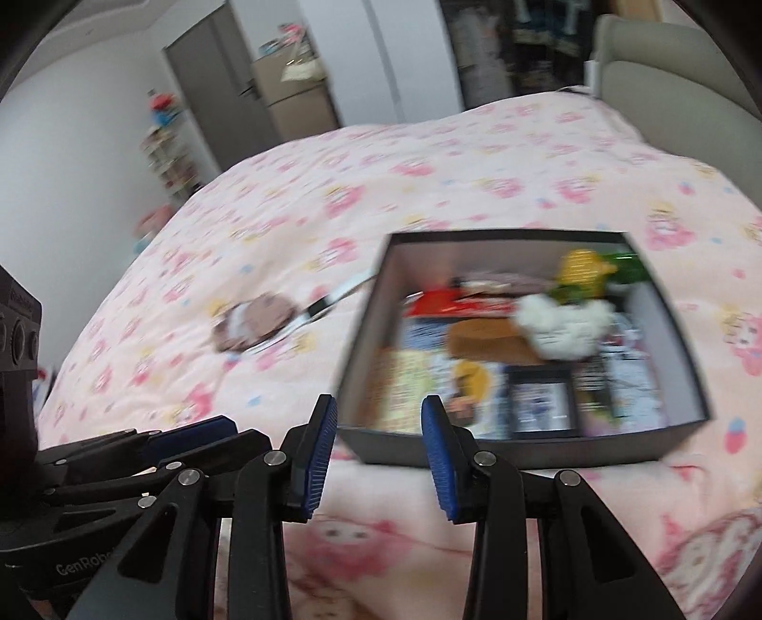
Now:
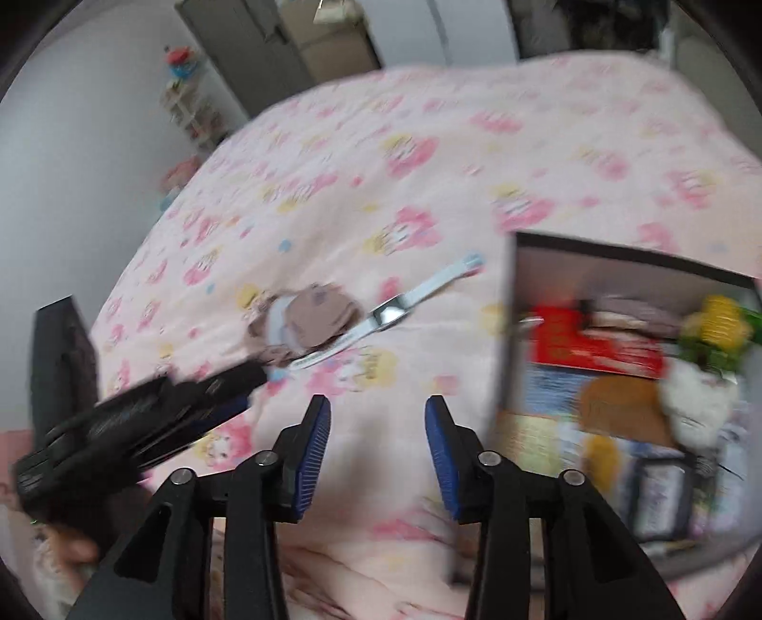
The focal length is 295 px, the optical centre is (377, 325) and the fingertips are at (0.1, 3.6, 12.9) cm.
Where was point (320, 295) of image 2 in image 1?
[269, 300]
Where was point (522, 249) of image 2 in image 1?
[397, 245]
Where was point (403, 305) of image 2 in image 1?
[328, 302]
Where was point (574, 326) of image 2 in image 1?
[449, 297]
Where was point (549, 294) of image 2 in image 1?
[427, 280]
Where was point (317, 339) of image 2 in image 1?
[265, 329]
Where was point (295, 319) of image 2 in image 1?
[250, 318]
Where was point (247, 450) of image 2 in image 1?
[206, 412]
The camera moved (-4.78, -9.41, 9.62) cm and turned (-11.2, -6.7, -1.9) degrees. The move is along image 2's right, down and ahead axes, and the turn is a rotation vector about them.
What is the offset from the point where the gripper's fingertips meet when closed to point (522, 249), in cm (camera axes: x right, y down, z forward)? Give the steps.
In image 1: (397, 245)
Lens distortion: too large to triangulate
Estimated depth ≈ 20.7 cm
Right of the camera ≈ 11.4 cm
Down from the camera ≈ -6.0 cm
Offset = (right, down, depth) - fingertips = (11.4, -6.0, 20.7) - (0.1, 3.6, 12.9) = (11.3, -9.6, 7.8) cm
Between the fingers? no
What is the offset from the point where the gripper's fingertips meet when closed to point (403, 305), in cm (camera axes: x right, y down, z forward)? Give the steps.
In image 1: (328, 302)
Lens distortion: small
Without the rotation = (328, 302) rotated by (11.2, 6.7, 1.9) degrees = (364, 242)
Shift in y = 242 - 305 = -63 px
Pixels from centre = 242 - 325 = -83 px
Depth = (focal length × move down - pixels from centre × move ahead) / shift = (295 × (-9.41) - (-83) × 9.62) / (-63) = (-2775.95 - (-798.46)) / (-63) = -1977.49 / (-63) = 31.4 cm
Right of the camera = (x - centre x) × depth / focal length = (403 - 377) × 31.4 / 295 = 2.8 cm
Down from the camera = (y - centre y) × depth / focal length = (305 - 325) × 31.4 / 295 = -2.1 cm
Offset = (right, down, depth) - fingertips = (2.8, -2.1, 31.4) - (0.1, 3.6, 12.9) = (2.7, -5.7, 18.5) cm
Between the fingers? no
